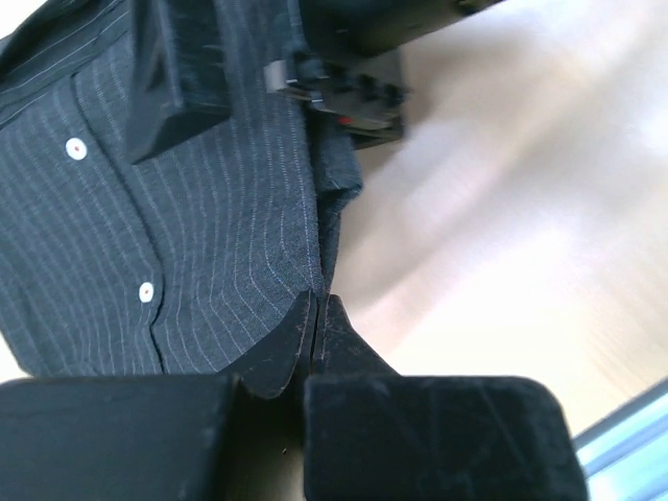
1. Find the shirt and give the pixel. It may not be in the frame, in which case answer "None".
(189,231)
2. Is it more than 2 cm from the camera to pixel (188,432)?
Yes
